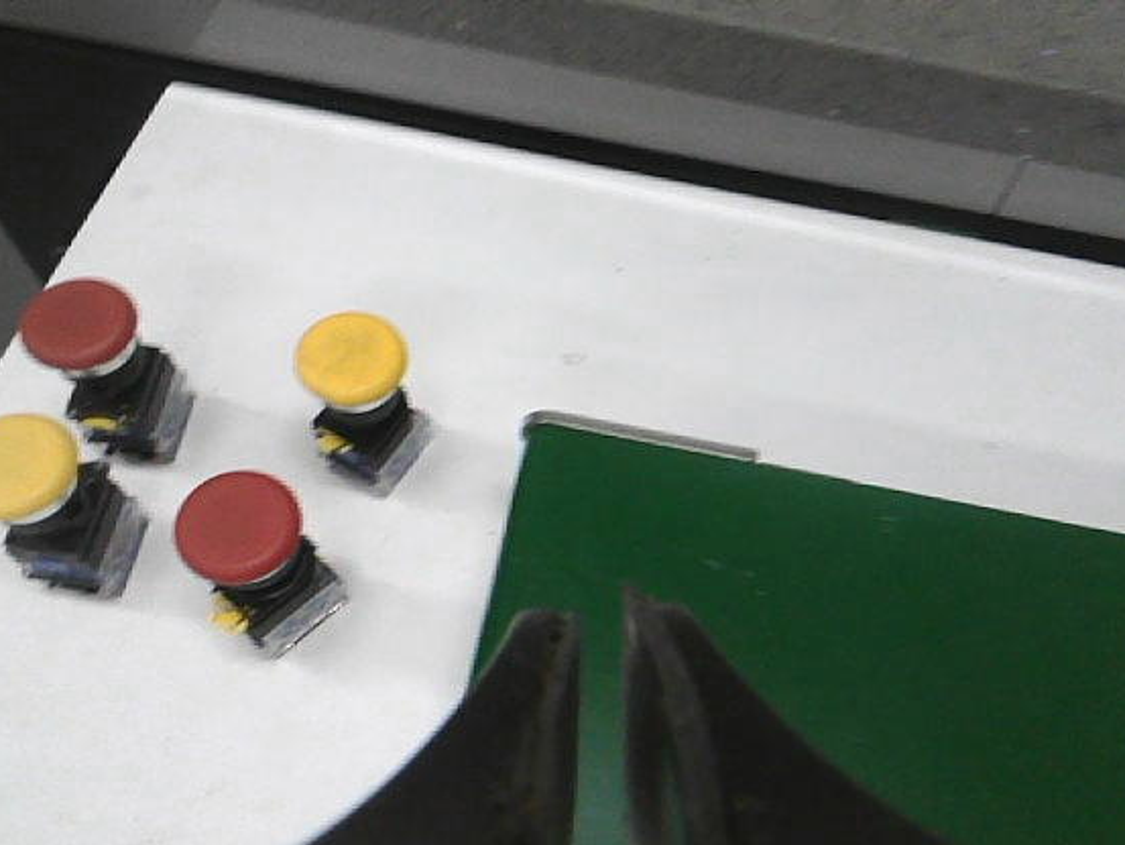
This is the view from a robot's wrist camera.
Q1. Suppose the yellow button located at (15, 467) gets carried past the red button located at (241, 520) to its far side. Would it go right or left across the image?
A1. Right

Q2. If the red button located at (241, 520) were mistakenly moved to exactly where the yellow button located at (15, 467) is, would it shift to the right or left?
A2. Left

